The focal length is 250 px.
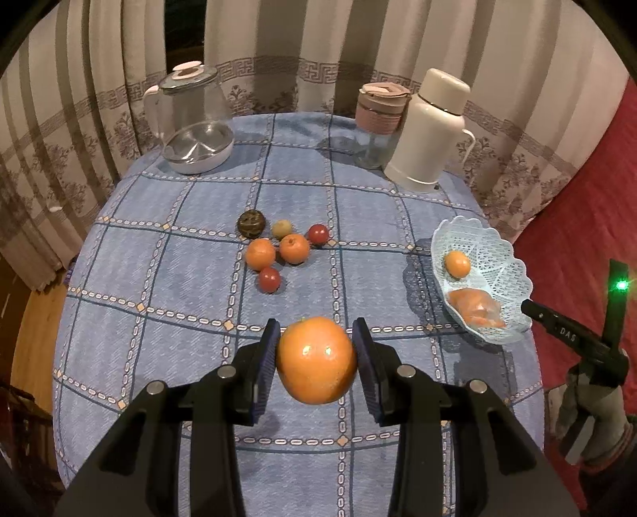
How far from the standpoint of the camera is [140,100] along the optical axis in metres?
0.384

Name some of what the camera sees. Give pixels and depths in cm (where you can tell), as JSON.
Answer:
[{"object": "glass kettle", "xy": [191, 123]}, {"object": "white flask", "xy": [428, 131], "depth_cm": 35.2}, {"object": "desk", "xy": [159, 318], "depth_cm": 25.5}, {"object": "pink-lidded jar", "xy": [378, 119], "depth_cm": 36.5}, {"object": "big orange", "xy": [316, 360], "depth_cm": 9.3}]

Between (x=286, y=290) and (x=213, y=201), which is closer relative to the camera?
(x=286, y=290)

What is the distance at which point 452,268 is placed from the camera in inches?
12.97

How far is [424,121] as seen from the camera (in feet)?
1.125

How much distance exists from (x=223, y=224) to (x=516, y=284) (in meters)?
0.492

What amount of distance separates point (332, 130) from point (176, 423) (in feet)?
1.887

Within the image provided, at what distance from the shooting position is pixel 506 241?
336 millimetres

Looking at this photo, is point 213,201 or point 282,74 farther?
point 282,74

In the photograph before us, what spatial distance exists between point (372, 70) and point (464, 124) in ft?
0.838

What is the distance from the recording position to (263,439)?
0.198 m

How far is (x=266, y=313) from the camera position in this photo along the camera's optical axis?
0.283m

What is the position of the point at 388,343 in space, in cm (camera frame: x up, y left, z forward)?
(-10.0, -8.9, 27.8)

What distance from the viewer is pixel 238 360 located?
0.292 feet

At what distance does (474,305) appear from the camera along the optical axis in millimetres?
265

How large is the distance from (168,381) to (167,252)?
178mm

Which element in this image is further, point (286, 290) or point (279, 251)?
point (279, 251)

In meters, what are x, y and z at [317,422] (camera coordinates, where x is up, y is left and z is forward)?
(-0.167, -0.001, 0.217)
